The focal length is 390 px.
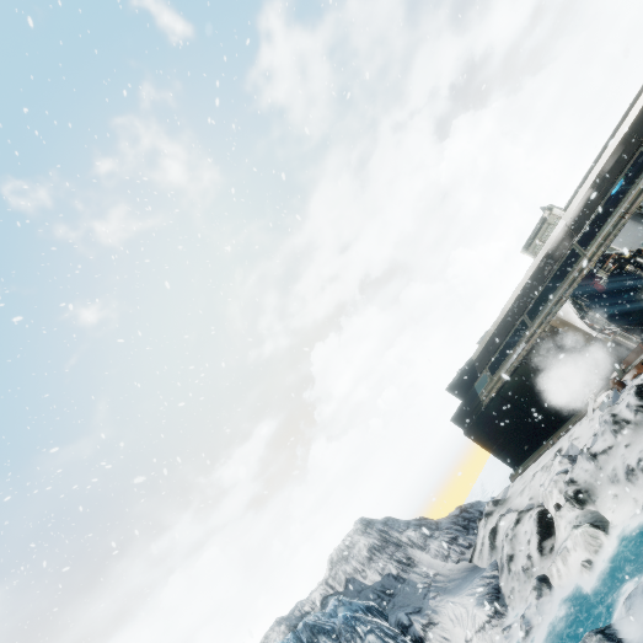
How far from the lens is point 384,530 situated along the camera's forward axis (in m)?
21.5

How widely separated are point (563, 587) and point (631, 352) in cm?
794

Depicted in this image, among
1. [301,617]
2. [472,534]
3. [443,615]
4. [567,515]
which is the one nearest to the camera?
[567,515]

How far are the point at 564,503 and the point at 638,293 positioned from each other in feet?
42.3

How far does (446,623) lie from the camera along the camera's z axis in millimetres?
15500

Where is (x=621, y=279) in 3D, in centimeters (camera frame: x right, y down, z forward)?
(1533, -218, 2140)

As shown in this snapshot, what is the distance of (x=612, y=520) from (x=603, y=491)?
2.86 ft

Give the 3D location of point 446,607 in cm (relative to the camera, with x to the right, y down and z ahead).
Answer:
(486, 1125, 1607)

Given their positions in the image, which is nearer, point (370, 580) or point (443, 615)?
point (443, 615)

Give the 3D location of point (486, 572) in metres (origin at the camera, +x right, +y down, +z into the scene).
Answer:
(6.33, 9.73, 15.97)

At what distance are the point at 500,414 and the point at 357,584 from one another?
11.2 meters

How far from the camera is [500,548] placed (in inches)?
633

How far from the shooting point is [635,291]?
844 inches

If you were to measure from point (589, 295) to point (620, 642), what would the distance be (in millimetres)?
19684

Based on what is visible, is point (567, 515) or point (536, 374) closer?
point (567, 515)

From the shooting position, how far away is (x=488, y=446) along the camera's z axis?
20808 mm

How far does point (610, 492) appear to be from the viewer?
11.8 m

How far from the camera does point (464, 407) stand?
860 inches

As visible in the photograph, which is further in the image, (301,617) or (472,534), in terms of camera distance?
(301,617)

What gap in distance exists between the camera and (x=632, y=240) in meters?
12.9

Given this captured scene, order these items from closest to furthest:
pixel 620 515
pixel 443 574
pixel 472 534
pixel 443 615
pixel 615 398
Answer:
pixel 620 515 < pixel 615 398 < pixel 443 615 < pixel 443 574 < pixel 472 534

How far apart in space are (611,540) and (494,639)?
17.3ft

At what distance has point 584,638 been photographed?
339 inches
